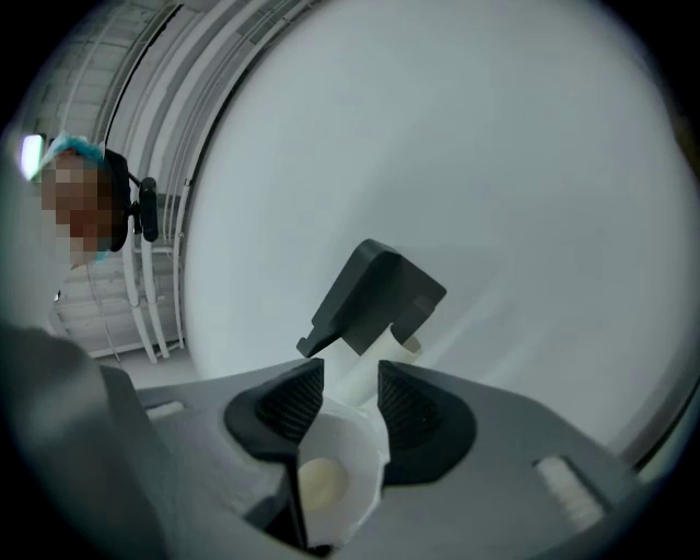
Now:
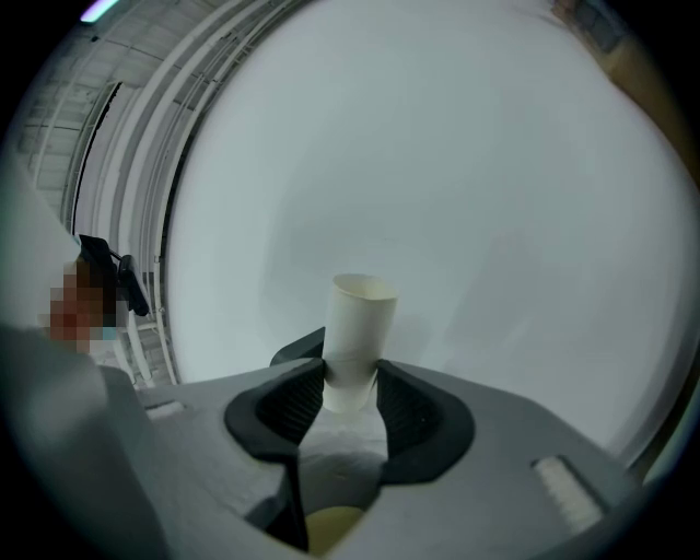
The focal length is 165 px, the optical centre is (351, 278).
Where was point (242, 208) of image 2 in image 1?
[311, 131]
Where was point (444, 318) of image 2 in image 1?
[505, 264]
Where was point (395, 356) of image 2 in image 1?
[453, 290]
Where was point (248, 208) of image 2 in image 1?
[320, 132]
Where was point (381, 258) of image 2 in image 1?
[461, 198]
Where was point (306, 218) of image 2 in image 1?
[391, 148]
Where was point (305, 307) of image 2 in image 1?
[370, 230]
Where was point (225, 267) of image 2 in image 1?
[276, 186]
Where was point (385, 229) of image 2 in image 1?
[470, 175]
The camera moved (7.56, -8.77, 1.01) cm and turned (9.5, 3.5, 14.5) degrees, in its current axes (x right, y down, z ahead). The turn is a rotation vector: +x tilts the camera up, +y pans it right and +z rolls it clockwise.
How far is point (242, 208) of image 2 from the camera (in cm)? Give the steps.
In image 1: (311, 131)
Lens distortion: too large to triangulate
Depth ≈ 35.1 cm
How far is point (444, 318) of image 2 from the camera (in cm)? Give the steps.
In image 1: (505, 264)
Lens distortion: too large to triangulate
Depth ≈ 18.1 cm
